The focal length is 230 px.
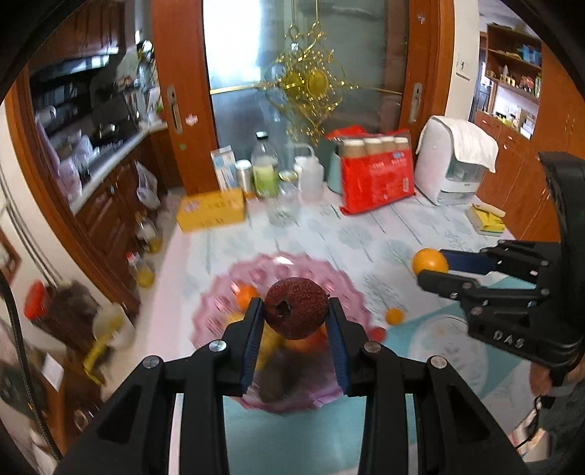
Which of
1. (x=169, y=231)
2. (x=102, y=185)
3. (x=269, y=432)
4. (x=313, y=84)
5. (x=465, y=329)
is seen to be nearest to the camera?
(x=269, y=432)

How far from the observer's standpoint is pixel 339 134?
0.517m

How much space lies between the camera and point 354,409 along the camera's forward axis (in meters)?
0.281

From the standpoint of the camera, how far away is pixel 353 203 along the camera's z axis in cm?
57.7

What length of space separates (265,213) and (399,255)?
0.369m

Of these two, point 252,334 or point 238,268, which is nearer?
point 252,334

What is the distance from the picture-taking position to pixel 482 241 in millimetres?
533

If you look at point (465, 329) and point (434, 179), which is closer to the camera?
point (465, 329)

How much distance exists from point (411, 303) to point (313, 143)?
1.782 ft

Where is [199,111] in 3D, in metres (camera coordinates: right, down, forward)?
(-0.257, -0.382, 0.507)

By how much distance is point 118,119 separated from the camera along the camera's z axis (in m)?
1.177

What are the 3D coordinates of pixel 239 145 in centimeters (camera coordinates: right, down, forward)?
(-15.8, -31.1, 62.3)

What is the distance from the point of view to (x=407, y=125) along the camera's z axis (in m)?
0.623

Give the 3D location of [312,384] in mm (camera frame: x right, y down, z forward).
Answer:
(30, 199, 284)

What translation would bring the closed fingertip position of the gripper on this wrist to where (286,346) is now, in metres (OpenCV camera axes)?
(-0.007, 0.109, 0.174)

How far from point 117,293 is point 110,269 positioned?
0.148m

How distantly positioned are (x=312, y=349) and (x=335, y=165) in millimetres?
520

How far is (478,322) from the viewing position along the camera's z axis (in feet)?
0.288

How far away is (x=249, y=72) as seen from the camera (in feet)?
1.568

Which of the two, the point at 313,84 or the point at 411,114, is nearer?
the point at 313,84

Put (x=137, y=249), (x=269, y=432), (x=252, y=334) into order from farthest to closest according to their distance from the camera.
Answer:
(x=137, y=249), (x=269, y=432), (x=252, y=334)

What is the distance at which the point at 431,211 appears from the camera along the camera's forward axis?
0.627m

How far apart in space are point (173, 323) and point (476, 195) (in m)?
1.105

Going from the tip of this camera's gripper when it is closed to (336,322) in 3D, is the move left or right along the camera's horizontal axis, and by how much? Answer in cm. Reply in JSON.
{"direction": "right", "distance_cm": 2.1}

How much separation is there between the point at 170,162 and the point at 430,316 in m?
2.193

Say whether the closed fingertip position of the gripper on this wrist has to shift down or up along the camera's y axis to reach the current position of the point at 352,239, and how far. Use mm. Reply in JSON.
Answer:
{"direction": "up", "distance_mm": 55}

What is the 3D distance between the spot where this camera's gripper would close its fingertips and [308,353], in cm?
21.0
